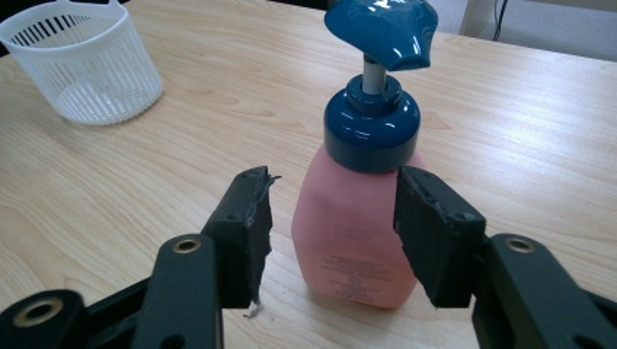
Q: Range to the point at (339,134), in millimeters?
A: about 118 millimeters
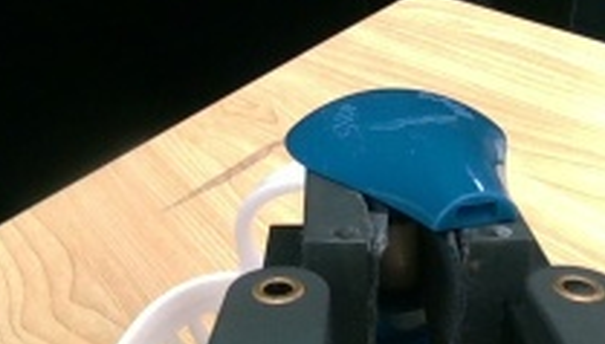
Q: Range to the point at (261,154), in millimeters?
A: about 385 millimeters
